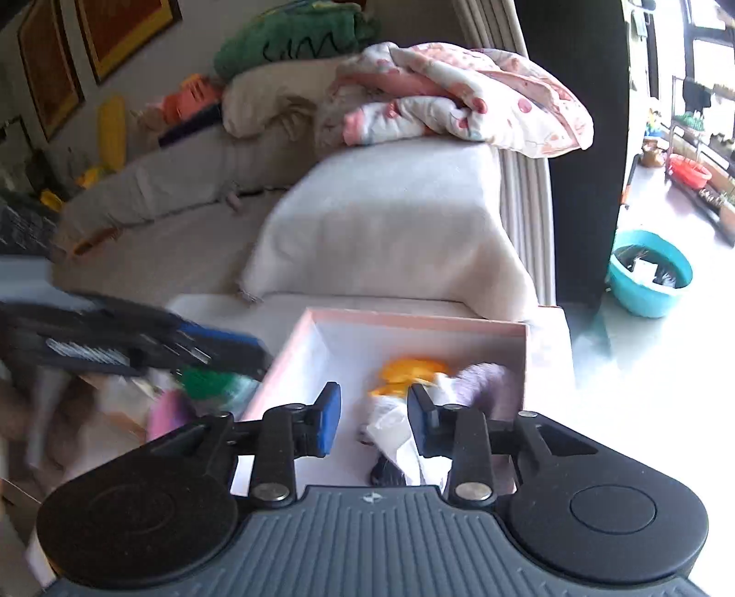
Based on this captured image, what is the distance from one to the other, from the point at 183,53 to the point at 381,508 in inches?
60.89

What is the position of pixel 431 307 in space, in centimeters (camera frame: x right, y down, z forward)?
(6.4, -0.2, 36.7)

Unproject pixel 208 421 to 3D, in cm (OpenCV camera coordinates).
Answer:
(-4.5, 3.0, 8.2)

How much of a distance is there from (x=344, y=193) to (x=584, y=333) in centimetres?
93.4

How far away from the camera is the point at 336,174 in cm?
37.7

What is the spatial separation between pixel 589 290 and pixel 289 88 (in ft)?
3.52

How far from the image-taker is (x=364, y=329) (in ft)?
0.99

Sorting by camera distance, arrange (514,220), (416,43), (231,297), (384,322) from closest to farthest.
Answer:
(384,322), (231,297), (514,220), (416,43)

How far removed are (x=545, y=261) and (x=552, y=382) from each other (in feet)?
1.88

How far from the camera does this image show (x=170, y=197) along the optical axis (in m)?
1.12

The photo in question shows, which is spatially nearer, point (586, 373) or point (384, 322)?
point (384, 322)

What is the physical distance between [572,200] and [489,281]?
2.226ft

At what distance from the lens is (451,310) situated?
0.36m

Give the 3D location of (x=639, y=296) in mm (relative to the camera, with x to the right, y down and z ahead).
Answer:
(833, -42, 828)

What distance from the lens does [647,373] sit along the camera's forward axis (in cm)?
76.3

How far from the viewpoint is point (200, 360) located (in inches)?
5.82

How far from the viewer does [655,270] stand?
3.110ft

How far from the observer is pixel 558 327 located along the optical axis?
1.019 ft

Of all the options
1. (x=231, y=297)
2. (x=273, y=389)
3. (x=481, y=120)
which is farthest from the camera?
(x=231, y=297)

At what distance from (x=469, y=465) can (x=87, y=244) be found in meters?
1.75

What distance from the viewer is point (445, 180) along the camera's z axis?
0.31m

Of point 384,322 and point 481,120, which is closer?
point 384,322

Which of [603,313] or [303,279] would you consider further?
[603,313]
